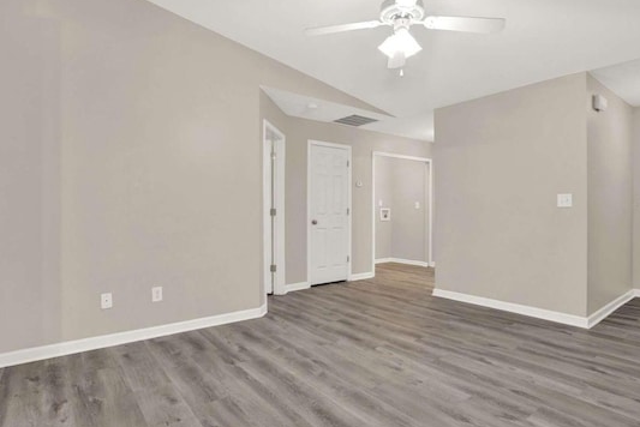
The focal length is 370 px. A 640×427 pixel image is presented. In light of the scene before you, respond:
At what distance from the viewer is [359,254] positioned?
5912 millimetres

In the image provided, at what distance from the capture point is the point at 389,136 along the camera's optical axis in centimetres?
628

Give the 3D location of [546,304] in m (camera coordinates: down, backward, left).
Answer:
(0.93, -3.67, -2.33)

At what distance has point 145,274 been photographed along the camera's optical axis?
3.28 metres

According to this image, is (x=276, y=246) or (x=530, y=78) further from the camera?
(x=276, y=246)

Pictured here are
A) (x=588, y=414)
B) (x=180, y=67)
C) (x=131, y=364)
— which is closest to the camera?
(x=588, y=414)

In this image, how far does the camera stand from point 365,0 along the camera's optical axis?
279 centimetres

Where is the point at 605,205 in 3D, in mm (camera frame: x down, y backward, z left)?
(-85, -3819, -3073)

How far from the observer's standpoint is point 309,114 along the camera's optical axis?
16.3 ft

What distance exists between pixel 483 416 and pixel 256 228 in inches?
105

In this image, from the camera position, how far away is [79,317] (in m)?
3.01

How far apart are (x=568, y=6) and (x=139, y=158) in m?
3.56

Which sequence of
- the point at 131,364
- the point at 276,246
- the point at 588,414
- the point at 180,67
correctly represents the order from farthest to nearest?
the point at 276,246 > the point at 180,67 > the point at 131,364 > the point at 588,414

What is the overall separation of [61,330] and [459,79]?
14.0ft

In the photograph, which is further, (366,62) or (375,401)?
(366,62)

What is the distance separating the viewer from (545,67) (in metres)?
3.40

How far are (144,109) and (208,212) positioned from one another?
1057 mm

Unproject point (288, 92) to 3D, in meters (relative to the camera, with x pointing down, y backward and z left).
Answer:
(-1.34, -4.09, 0.34)

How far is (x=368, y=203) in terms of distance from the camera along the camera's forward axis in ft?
19.7

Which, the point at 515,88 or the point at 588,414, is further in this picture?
the point at 515,88

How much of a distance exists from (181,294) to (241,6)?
2.59 metres

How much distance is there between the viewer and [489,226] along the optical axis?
4.18 metres

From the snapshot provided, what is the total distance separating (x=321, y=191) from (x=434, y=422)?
12.5ft
